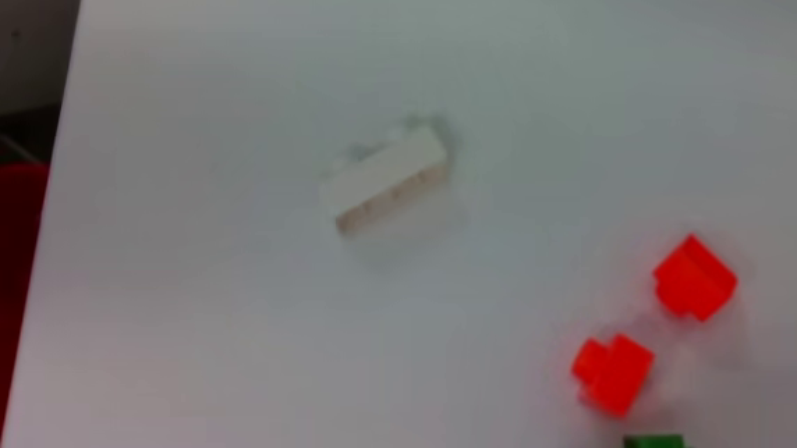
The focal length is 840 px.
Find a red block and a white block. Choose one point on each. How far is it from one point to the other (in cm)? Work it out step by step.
Red block: pixel (694, 284), depth ≈ 19.6 cm
White block: pixel (395, 173), depth ≈ 21.2 cm
Difference in the image plane ≈ 7.4 cm
Depth difference = 21.2 − 19.6 = 1.6 cm
Total distance = √(difference in the image plane² + depth difference²) = √(7.4² + 1.6²) = 7.6 cm
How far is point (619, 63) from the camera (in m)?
0.23
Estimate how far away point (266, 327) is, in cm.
20.3
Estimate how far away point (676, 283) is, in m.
0.20
